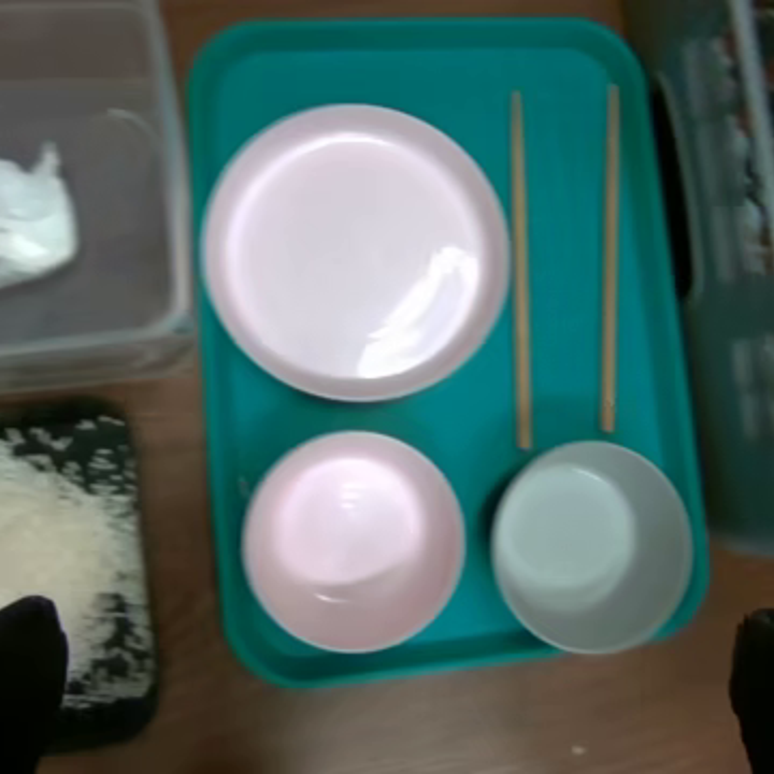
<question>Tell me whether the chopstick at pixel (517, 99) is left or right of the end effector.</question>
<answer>right</answer>
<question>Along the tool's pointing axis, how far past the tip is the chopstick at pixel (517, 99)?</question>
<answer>439 millimetres</answer>
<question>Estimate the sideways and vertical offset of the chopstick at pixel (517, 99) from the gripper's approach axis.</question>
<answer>right by 77 millimetres / up by 41 millimetres</answer>
